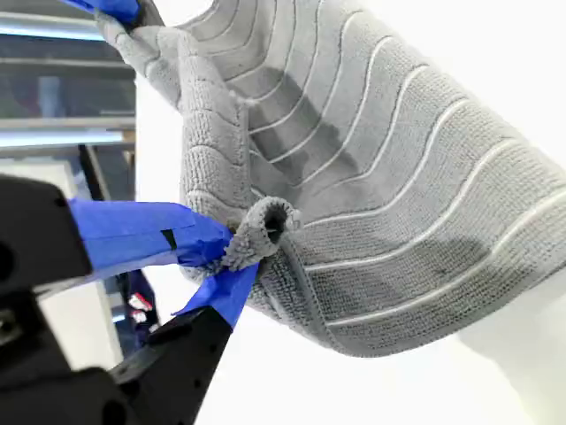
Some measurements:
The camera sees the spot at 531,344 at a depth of 15 cm.
